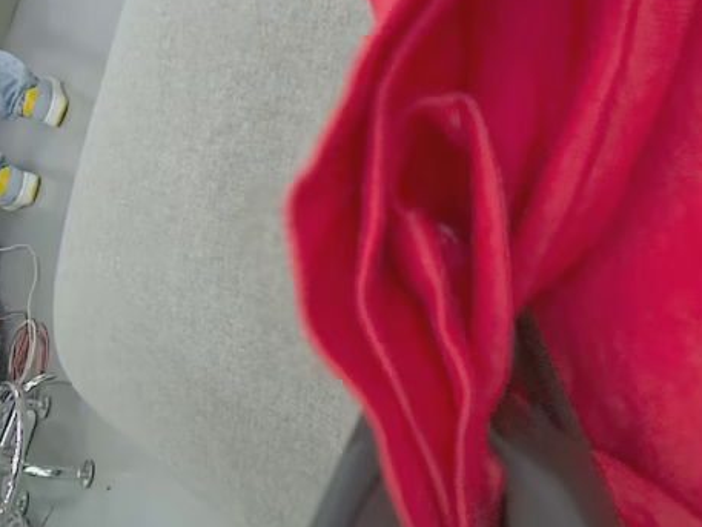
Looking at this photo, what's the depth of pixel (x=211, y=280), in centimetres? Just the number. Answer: 32.7
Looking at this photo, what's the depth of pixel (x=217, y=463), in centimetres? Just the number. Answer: 31.0
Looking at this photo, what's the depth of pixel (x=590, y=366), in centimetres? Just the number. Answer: 11.6
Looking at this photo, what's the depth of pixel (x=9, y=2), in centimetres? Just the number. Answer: 304.2
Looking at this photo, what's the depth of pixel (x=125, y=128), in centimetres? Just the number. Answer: 44.4
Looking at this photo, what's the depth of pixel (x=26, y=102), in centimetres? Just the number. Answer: 244.4
